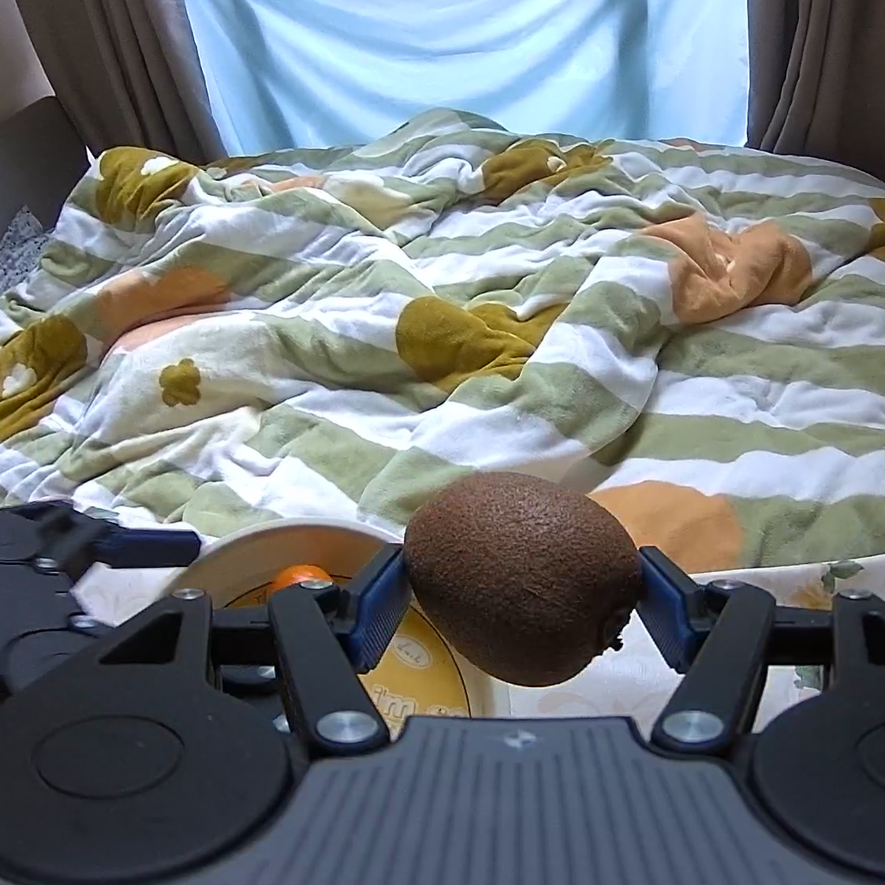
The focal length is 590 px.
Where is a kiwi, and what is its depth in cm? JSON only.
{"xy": [524, 574], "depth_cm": 11.4}
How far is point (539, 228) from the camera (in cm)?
82.6
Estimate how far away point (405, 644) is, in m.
0.250
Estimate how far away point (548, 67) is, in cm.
113.4
